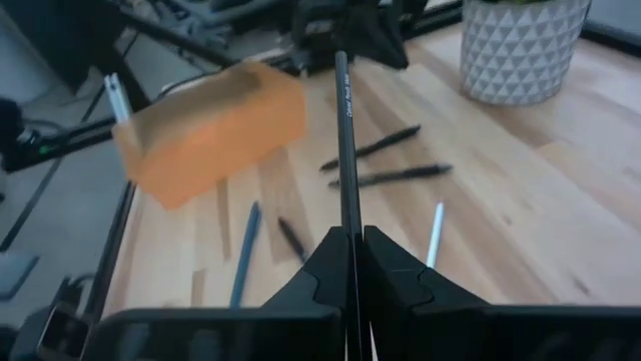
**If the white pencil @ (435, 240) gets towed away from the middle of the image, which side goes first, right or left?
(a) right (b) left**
a

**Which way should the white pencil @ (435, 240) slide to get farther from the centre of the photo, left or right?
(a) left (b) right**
b

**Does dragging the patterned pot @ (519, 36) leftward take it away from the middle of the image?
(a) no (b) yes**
a

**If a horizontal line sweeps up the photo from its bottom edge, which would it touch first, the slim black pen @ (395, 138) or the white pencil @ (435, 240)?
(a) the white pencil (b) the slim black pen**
a

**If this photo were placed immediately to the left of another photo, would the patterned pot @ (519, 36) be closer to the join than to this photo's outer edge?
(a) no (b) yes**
b

